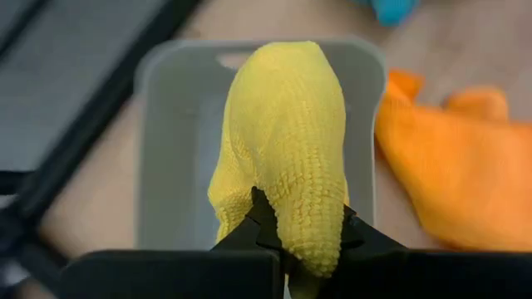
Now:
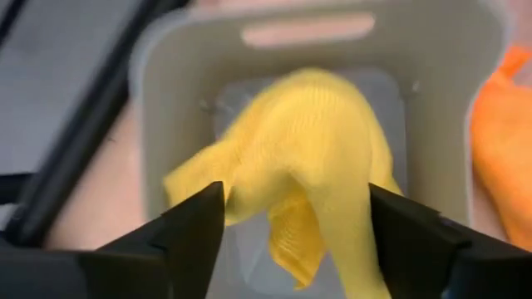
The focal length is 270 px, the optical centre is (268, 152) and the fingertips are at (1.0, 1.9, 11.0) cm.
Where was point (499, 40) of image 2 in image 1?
[381, 74]
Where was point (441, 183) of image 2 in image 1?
[358, 177]
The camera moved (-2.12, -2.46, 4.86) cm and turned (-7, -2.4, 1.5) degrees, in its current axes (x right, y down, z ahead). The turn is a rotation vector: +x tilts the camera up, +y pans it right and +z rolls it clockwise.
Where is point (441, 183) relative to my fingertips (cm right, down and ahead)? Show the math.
Match in image 1: (358, 177)
Lens distortion: small
With the camera's turn undone = (358, 177) rotated by (7, 2.4, -1.5) degrees = (371, 142)
Disparity in x = 371 - 441 = -70 px
Pixels from centre = 371 - 268 = 103 px
Depth = (focal length · move right - pixels from centre · move ahead) / disparity = (270 · (-2.12) - 103 · 4.86) / (-70) = (-572.4 - 500.58) / (-70) = -1072.98 / (-70) = 15.3 cm
Right of the camera = (x - centre x) · depth / focal length = (441 - 268) · 15.3 / 270 = 9.8 cm
Down from the camera = (y - centre y) · depth / focal length = (183 - 152) · 15.3 / 270 = 1.8 cm
From the fingertips = (right, down, depth) - fingertips = (9.8, 1.8, 15.3) - (1.0, 1.9, 11.0) = (8.8, -0.1, 4.3) cm
If I closed now, would that point be between the fingertips? no
